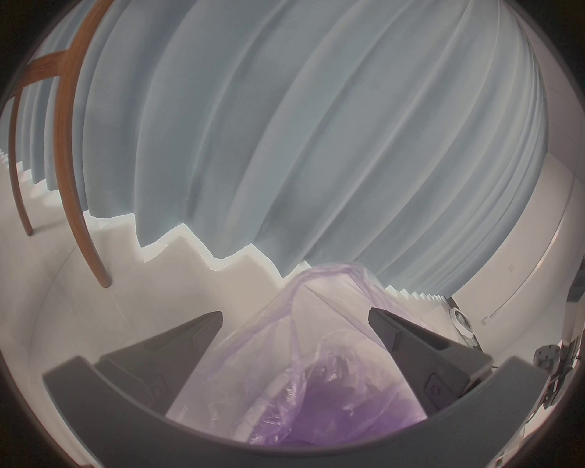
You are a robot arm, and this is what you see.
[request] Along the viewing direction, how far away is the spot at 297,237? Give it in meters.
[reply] Looks like 0.423 m.
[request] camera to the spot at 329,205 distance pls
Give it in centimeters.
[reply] Close to 35.8 cm.
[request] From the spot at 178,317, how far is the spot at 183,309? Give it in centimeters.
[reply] roughly 2.2 cm
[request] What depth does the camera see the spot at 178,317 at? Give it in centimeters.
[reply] Looks like 26.3 cm.
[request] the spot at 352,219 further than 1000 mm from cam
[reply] No
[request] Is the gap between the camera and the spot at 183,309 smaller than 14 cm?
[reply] No
